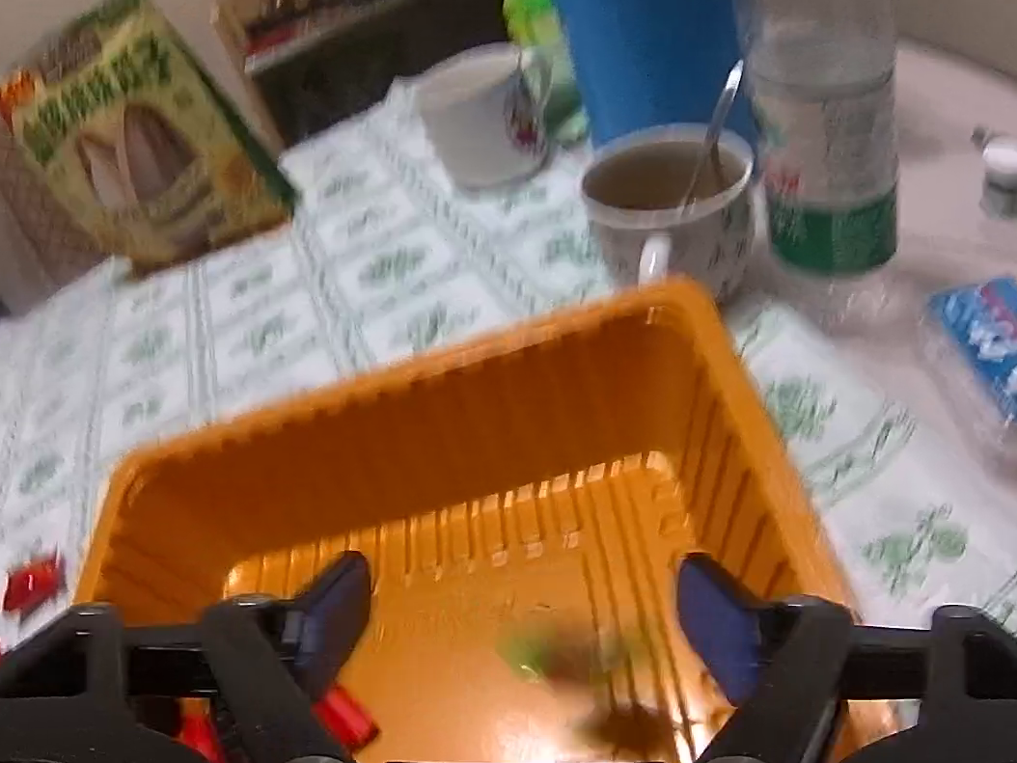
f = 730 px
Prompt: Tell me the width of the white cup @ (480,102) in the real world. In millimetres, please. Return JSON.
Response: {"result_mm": 84}

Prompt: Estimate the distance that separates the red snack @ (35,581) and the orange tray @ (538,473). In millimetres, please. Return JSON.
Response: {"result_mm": 302}

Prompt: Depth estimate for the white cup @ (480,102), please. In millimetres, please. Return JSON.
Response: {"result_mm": 458}

